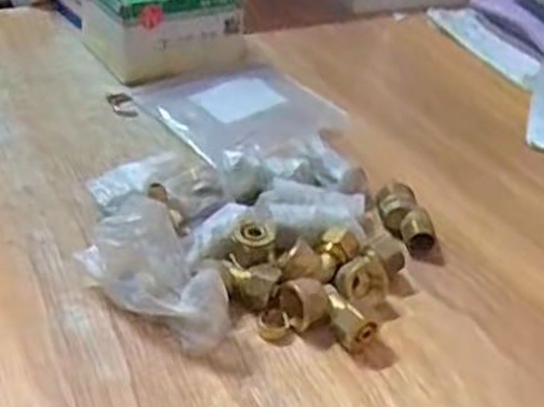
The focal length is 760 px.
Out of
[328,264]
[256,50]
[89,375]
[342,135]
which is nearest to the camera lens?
[89,375]

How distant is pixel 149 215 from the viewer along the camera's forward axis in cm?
41.3

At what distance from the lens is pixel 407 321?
44.0 centimetres

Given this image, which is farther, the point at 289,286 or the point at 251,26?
the point at 251,26

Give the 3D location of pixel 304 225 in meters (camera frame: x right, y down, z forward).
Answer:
(0.020, 0.014, 0.467)

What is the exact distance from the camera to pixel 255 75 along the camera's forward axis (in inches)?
25.65

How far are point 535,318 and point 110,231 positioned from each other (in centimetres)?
25.7

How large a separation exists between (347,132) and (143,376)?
0.294m

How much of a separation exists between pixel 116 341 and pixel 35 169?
0.179 m

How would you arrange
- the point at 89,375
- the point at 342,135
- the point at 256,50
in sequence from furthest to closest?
the point at 256,50 > the point at 342,135 > the point at 89,375

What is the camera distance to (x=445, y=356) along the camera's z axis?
0.420 meters

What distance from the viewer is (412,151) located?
2.030ft

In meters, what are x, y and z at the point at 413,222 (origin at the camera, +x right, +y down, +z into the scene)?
(0.090, 0.012, 0.482)

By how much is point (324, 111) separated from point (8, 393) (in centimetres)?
34.3

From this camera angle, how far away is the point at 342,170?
517 mm

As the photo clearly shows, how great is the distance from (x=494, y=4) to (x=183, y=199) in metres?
0.493

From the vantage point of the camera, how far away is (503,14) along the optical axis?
79.8cm

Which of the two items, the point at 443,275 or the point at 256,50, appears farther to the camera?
the point at 256,50

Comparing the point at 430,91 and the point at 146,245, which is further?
the point at 430,91

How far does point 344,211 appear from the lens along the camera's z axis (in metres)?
0.485

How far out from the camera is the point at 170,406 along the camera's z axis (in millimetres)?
373

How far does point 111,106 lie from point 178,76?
0.272 feet

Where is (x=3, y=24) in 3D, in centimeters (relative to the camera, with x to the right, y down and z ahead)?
(-25.0, -16.6, 70.0)
